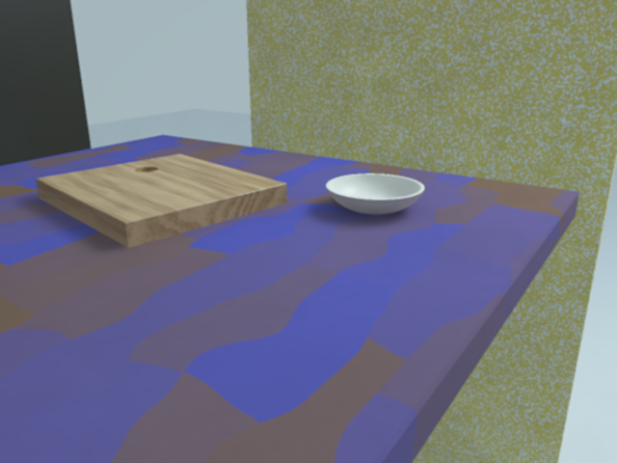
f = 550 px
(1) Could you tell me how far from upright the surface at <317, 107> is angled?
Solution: 0°.
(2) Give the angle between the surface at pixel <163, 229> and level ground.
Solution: 90°.
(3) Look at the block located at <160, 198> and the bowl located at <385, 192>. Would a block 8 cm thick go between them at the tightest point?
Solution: Nope.
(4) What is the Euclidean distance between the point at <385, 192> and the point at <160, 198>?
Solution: 22 cm.
